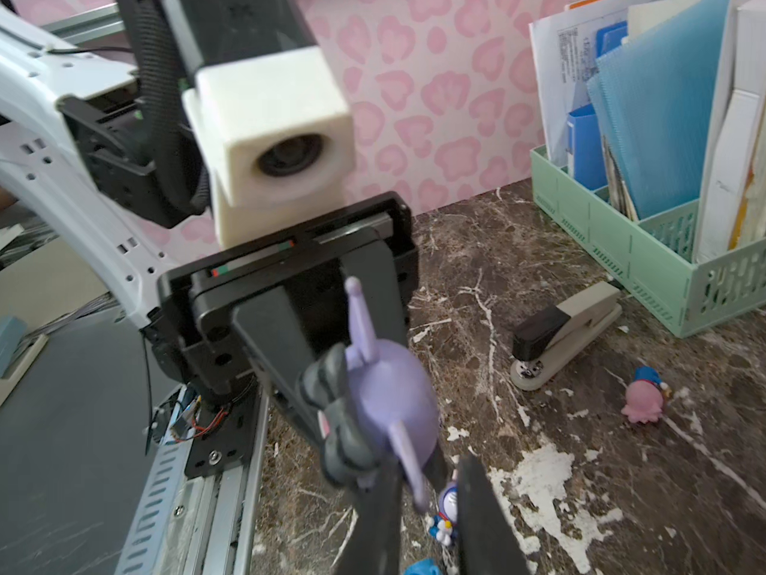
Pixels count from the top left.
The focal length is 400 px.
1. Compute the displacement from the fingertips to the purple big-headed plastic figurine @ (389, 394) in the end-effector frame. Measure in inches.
0.4 inches left / 0.3 inches up / 0.7 inches forward.
